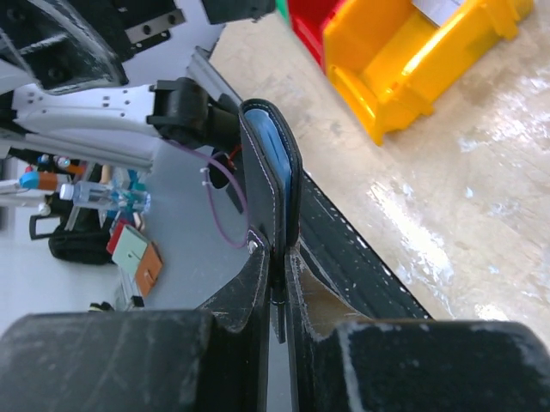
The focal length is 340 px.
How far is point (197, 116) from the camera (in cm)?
47.4
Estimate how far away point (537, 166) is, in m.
0.272
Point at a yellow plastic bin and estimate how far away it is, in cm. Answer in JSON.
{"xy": [390, 60], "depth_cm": 38.0}
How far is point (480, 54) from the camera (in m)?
0.306
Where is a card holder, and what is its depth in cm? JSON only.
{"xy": [271, 159], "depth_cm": 13.6}
